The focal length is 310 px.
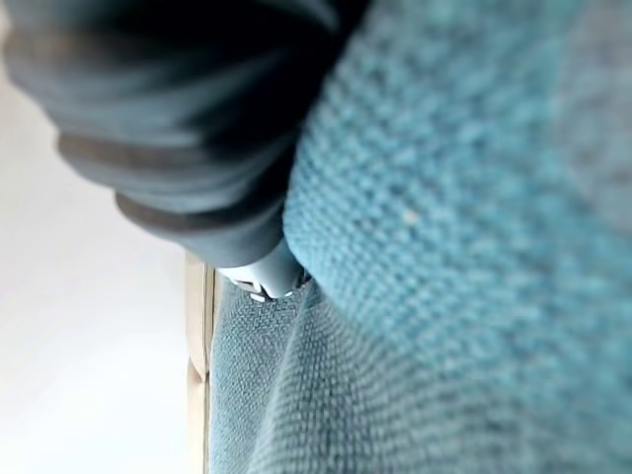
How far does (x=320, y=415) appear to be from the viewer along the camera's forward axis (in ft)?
0.26

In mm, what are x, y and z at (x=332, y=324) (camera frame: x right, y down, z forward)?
(8, 20, 84)

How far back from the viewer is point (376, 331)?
6.8 cm

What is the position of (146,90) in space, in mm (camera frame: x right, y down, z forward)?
(-22, -23, 44)

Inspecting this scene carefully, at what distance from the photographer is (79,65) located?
0.142ft

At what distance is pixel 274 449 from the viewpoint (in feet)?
0.29

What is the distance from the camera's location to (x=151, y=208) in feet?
0.22

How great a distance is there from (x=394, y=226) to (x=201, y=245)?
1.89 inches

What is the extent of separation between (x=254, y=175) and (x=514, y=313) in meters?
0.05

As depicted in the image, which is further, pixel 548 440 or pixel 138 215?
pixel 138 215

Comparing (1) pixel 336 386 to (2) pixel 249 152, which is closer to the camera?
(2) pixel 249 152

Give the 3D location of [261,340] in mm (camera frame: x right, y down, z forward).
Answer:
(-15, 33, 116)

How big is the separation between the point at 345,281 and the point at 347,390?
2.8 cm

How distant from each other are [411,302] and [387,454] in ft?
0.11

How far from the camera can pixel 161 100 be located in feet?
0.15

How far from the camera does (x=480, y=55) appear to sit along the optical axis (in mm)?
41

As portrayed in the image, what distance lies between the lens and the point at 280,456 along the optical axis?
0.09 metres

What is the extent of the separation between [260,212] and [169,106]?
0.03 m

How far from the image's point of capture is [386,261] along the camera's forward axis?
0.190ft

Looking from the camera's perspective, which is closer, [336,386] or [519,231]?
[519,231]

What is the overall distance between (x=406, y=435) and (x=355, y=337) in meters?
0.02
